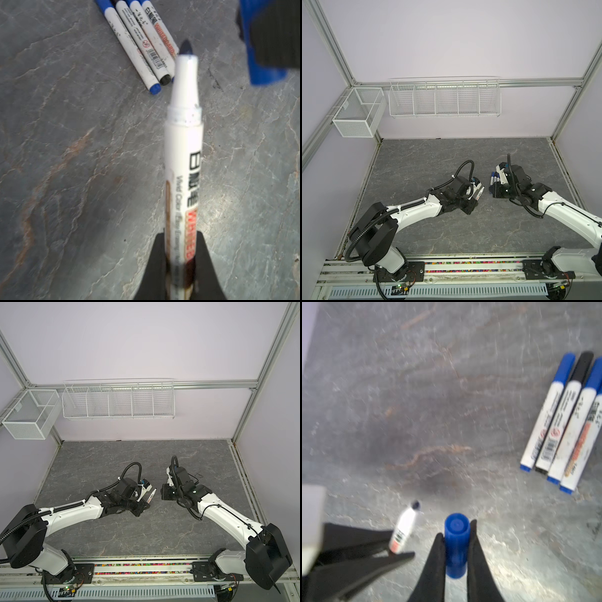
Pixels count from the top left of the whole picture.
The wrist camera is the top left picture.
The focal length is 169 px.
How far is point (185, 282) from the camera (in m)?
0.07
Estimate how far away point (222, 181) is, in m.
0.20
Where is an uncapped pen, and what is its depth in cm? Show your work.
Pixel: (183, 161)
Opposite edges: (164, 168), (200, 170)
Size in the image = √((200 − 164)² + (170 − 168)²) = 36 px
Physical size ≈ 1.2 cm
Depth = focal length × physical size ÷ size in the image = 169 × 1.2 ÷ 36 = 5.6 cm
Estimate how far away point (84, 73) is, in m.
0.18
